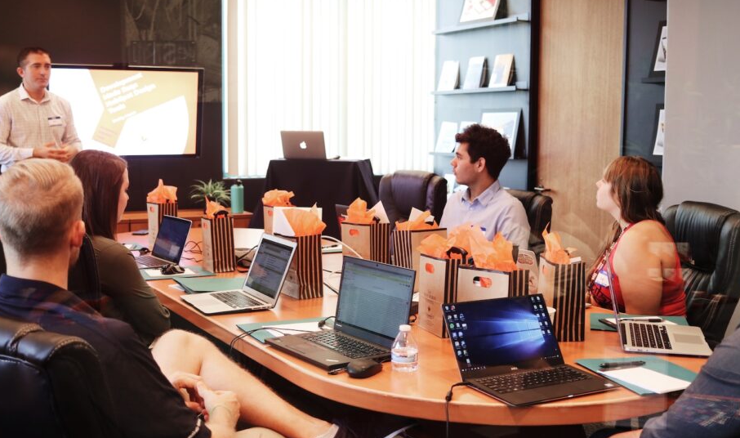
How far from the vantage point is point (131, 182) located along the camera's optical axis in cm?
572

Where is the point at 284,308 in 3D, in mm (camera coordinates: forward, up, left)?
(2650, -310, 296)

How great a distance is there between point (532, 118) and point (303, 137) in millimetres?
1732

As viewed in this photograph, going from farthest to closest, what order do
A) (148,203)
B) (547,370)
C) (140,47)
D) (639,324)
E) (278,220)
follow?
(140,47) → (148,203) → (278,220) → (639,324) → (547,370)

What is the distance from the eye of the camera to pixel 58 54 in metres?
5.37

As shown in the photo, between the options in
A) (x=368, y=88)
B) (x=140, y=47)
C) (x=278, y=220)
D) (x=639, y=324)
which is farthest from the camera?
(x=368, y=88)

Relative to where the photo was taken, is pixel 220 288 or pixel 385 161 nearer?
pixel 220 288

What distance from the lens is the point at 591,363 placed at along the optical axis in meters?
2.00

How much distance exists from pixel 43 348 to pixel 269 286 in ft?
5.57

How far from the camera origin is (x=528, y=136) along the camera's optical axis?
18.7 ft

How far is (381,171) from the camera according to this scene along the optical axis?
701 cm

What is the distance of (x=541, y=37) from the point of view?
5.65 m

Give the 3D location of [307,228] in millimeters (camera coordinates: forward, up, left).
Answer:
(2770, -34, 227)

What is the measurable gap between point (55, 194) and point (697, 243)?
2196mm

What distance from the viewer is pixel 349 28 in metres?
6.79

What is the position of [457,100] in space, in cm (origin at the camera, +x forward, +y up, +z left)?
(641, 99, -74)

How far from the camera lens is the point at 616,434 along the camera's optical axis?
1825mm

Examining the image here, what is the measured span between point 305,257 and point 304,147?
3.17 meters

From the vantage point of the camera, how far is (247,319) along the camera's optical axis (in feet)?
8.18

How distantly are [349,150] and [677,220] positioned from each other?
14.3 ft

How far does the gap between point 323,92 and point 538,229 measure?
3.61m

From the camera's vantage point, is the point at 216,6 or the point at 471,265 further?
the point at 216,6

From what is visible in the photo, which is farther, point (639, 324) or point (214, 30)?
point (214, 30)
